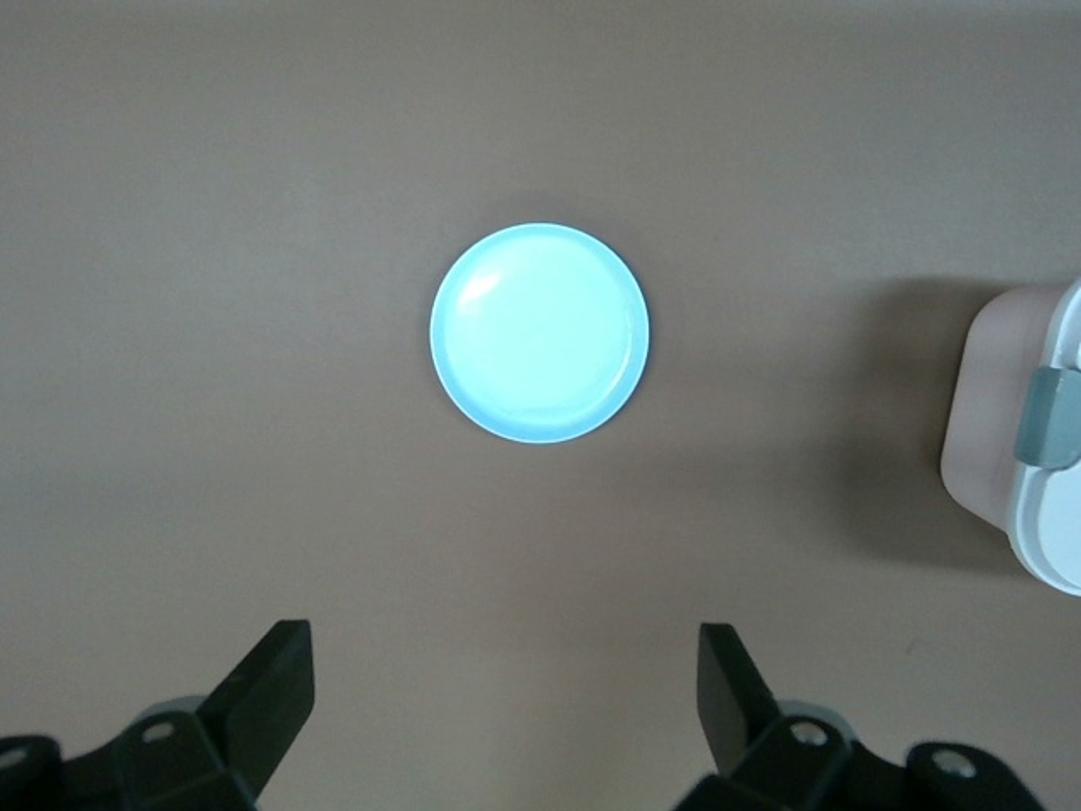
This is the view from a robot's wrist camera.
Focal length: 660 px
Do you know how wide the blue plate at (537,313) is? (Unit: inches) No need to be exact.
roughly 7 in

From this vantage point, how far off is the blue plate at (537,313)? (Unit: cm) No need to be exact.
It's about 57 cm away.

